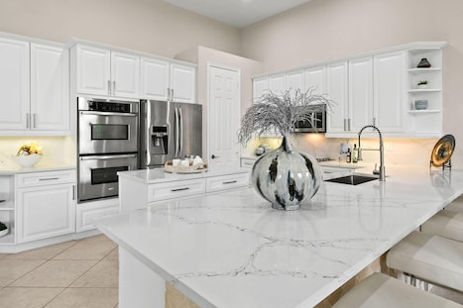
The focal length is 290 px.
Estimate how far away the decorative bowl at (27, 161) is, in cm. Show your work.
Edge pixels: (13, 159), (42, 156)
True span: about 33.7 cm
Span in the image = sqrt((42 - 13)^2 + (159 - 156)^2) = 29 px
Distance = focal length * true span / span in the image = 290 * 33.7 / 29 = 337.0 cm
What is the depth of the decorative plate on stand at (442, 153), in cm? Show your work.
Edge pixels: (446, 134), (439, 167)
True span: about 35.2 cm
Span in the image = sqrt((446 - 439)^2 + (167 - 134)^2) = 34 px
Distance = focal length * true span / span in the image = 290 * 35.2 / 34 = 300.2 cm
